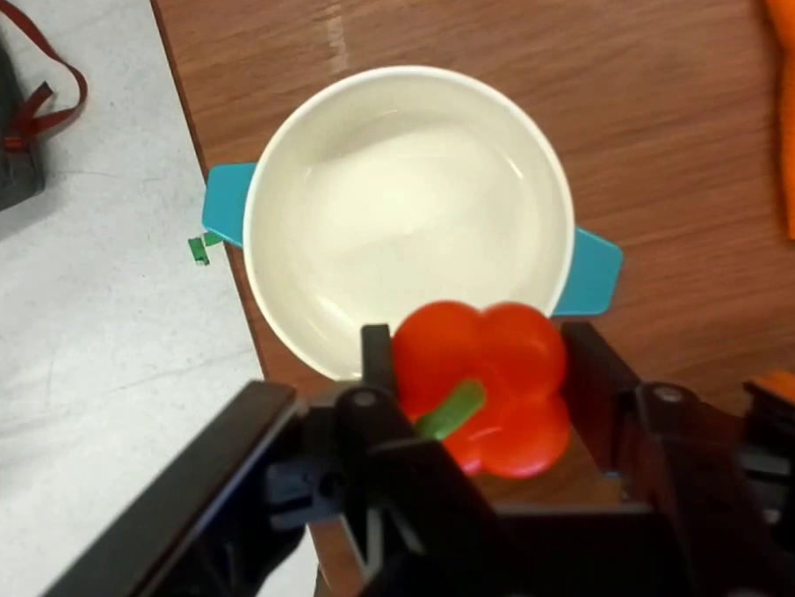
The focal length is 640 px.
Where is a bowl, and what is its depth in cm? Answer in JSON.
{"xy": [404, 191], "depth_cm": 29.2}
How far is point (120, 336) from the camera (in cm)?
108.7
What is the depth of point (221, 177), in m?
0.248
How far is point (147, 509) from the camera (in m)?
0.092
